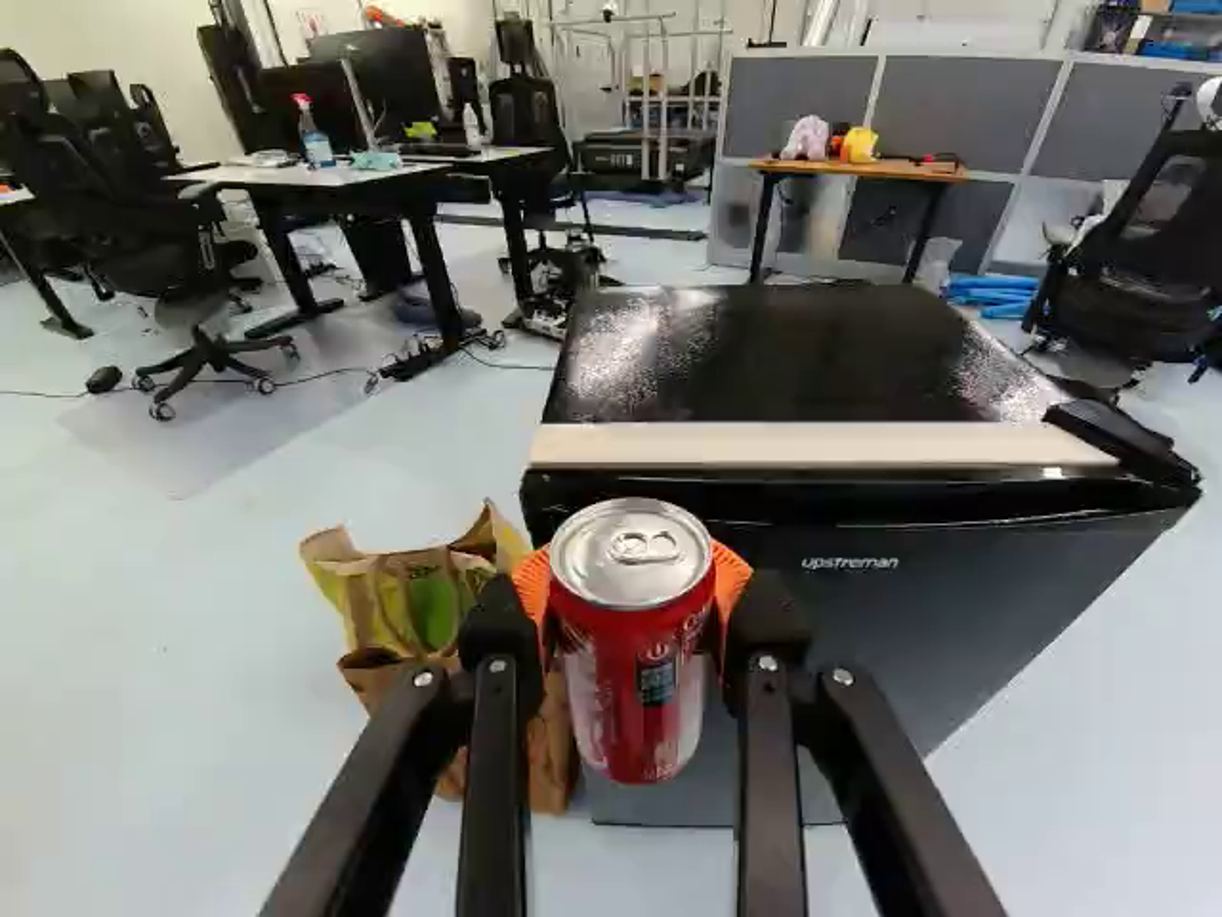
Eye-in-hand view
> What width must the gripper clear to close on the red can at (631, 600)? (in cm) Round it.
5
